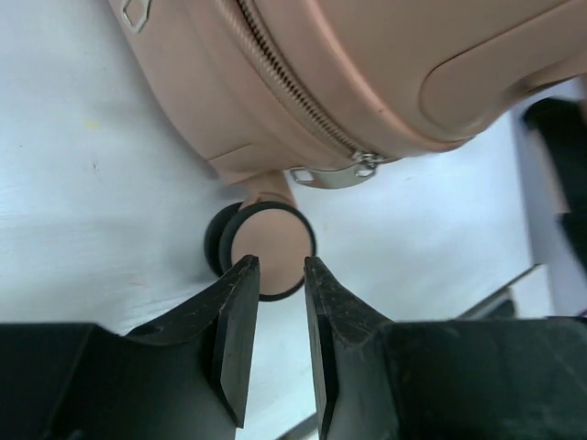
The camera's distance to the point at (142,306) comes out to eight inches.
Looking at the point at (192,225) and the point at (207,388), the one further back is the point at (192,225).
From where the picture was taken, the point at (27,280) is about six inches away.
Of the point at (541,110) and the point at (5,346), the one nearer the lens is the point at (5,346).
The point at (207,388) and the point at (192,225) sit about six inches from each other.
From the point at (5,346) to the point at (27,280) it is six inches.
